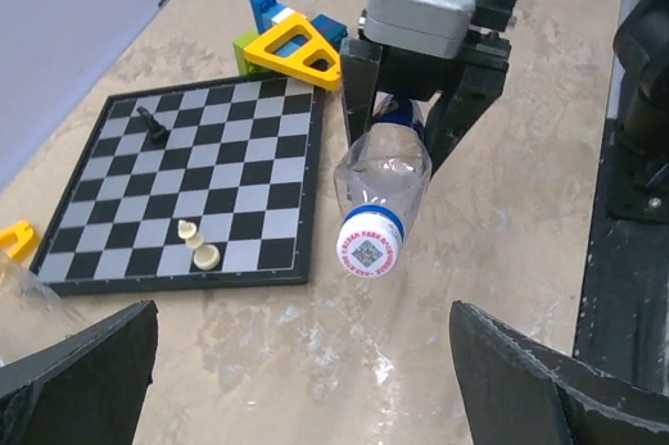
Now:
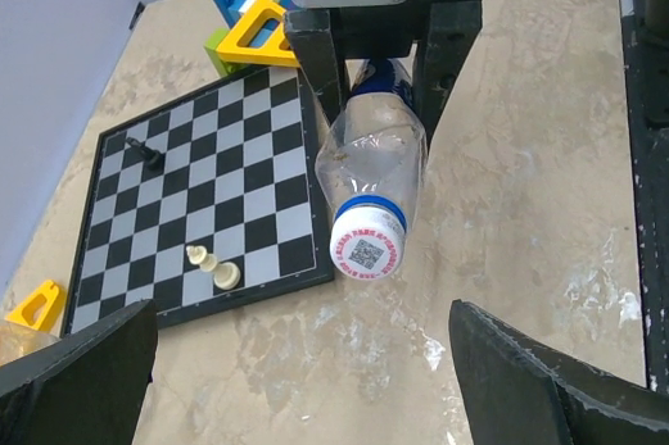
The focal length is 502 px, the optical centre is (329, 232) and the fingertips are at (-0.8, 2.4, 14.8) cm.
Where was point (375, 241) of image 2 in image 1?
[378, 244]
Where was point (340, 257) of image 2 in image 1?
[345, 251]
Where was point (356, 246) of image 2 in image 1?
[361, 245]
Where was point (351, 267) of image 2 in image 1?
[351, 261]
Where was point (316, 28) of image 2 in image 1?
[368, 58]
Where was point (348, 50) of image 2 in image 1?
[381, 83]
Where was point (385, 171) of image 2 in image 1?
[395, 190]
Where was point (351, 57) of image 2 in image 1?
[381, 89]
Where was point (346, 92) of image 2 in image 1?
[370, 118]
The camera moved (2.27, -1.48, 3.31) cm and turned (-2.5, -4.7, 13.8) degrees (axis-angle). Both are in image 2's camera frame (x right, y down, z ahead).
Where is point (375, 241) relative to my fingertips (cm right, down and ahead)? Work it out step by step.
In image 1: (378, 244)
Lens distortion: small
Corrected for the turn = (378, 244) rotated by (2.5, 4.7, -13.8) degrees = (418, 205)
Shift in x = 418 - 375 = 43 px
Pixels from centre = 418 - 329 = 89 px
Depth = (focal length * move right - pixels from centre * move ahead) / shift = (502 * 2.27 - 89 * 3.31) / 43 = (1139.54 - 294.59) / 43 = 844.95 / 43 = 19.7 cm
Right of the camera = (x - centre x) * depth / focal length = (375 - 329) * 19.7 / 502 = 1.8 cm
Down from the camera = (y - centre y) * depth / focal length = (241 - 232) * 19.7 / 502 = 0.4 cm
From the fingertips = (right, down, depth) - fingertips = (1.8, 0.4, 19.7) - (-0.8, 2.4, 14.8) = (2.6, -2.0, 4.9) cm
Between the fingers? no
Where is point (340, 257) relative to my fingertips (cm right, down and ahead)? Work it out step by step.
In image 1: (345, 251)
Lens distortion: small
Corrected for the turn = (345, 251) rotated by (2.5, 4.7, -13.8) degrees = (387, 220)
Shift in x = 387 - 340 = 47 px
Pixels from centre = 387 - 329 = 58 px
Depth = (focal length * move right - pixels from centre * move ahead) / shift = (502 * 2.27 - 58 * 3.31) / 47 = (1139.54 - 191.98) / 47 = 947.56 / 47 = 20.2 cm
Right of the camera = (x - centre x) * depth / focal length = (340 - 329) * 20.2 / 502 = 0.4 cm
Down from the camera = (y - centre y) * depth / focal length = (257 - 232) * 20.2 / 502 = 1.0 cm
From the fingertips = (right, down, depth) - fingertips = (0.4, 1.0, 20.2) - (-0.8, 2.4, 14.8) = (1.2, -1.4, 5.4) cm
Between the fingers? no
